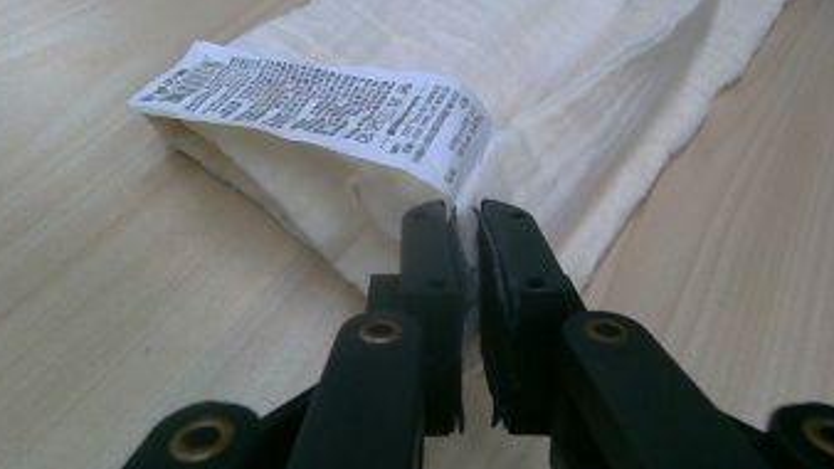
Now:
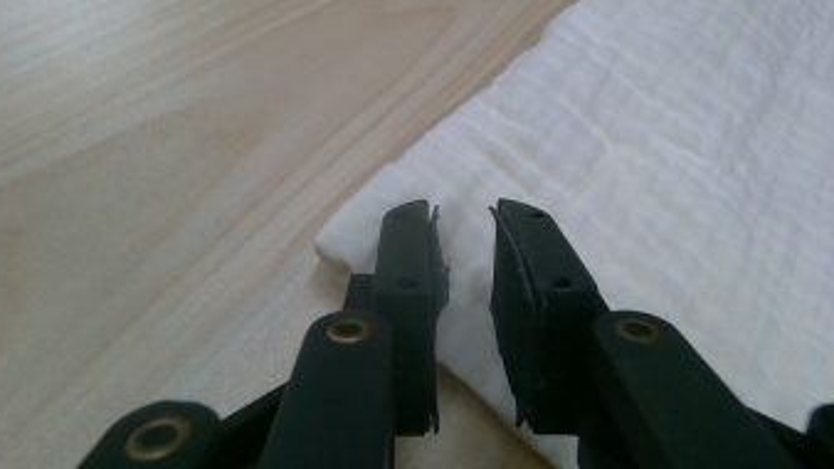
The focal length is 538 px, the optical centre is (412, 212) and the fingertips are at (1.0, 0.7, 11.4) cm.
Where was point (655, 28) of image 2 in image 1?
out of view
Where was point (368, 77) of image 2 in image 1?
[217, 14]
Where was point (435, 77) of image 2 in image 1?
[275, 10]
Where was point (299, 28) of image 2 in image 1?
out of view
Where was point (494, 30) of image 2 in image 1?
out of view
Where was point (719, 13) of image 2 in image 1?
out of view
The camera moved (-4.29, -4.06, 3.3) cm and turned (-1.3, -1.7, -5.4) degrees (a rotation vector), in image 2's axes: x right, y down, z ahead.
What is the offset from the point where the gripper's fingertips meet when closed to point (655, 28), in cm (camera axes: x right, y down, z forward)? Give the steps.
Same point in image 1: out of view, so can't triangulate
Estimated depth ≈ 17.9 cm
Right of the camera = (x − centre x) × depth / focal length = (655 − 412) × 17.9 / 538 = 8.1 cm
Down from the camera = (y − centre y) × depth / focal length = (28 − 212) × 17.9 / 538 = -6.1 cm
Offset = (right, down, depth) − fingertips = (8.1, -6.1, 17.9) − (1.0, 0.7, 11.4) = (7.1, -6.8, 6.5) cm
If I closed now, would that point be between the fingertips? no
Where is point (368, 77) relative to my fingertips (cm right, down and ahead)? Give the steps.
Same point in image 1: (217, 14)
Lens distortion: small
Without the rotation = (217, 14) rotated by (1.3, 1.7, 5.4) degrees = (253, -15)
Shift in x = 253 − 368 = -115 px
Pixels from centre = 253 − 412 = -159 px
Depth = (focal length × move right − pixels from centre × move ahead) / shift = (538 × (-4.29) − (-159) × 3.3) / (-115) = (-2308.02 − (-524.7)) / (-115) = -1783.32 / (-115) = 15.5 cm
Right of the camera = (x − centre x) × depth / focal length = (368 − 412) × 15.5 / 538 = -1.3 cm
Down from the camera = (y − centre y) × depth / focal length = (77 − 212) × 15.5 / 538 = -3.9 cm
Offset = (right, down, depth) − fingertips = (-1.3, -3.9, 15.5) − (1.0, 0.7, 11.4) = (-2.3, -4.6, 4.1) cm
If I closed now, would that point be between the fingertips? no
